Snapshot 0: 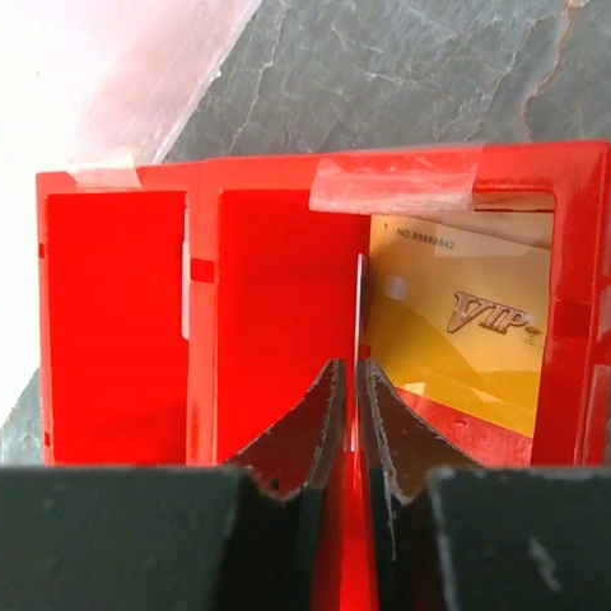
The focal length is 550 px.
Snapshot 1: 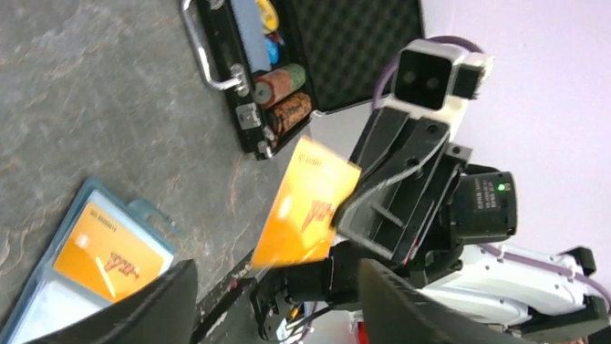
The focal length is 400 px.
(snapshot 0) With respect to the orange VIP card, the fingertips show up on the left side of the frame.
